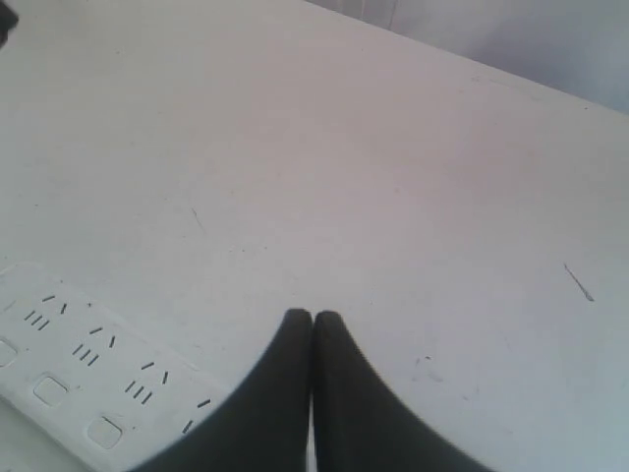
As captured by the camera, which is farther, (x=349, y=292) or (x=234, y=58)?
(x=234, y=58)

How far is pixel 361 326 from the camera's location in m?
0.327

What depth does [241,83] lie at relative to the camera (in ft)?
1.651

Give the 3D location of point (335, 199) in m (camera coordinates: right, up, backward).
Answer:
(0.018, 0.012, -0.403)

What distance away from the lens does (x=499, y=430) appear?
28.1 cm

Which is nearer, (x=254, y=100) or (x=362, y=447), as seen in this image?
(x=362, y=447)

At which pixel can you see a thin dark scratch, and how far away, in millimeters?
[579,281], 353 millimeters

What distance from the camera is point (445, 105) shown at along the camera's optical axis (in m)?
0.491

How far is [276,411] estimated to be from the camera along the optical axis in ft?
0.241

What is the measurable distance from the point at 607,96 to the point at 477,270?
0.315m

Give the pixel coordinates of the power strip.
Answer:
(80, 365)

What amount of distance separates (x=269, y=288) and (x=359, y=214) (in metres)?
0.096

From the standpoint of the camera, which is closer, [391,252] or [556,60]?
[391,252]

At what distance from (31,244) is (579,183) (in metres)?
0.445

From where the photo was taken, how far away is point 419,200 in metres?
0.399

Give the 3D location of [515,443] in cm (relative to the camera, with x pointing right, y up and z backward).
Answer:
(11.4, -13.0, -27.7)

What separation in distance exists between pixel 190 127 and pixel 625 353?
38.9 centimetres

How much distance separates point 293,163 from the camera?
0.429 metres

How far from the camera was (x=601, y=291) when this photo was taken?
34.9 cm
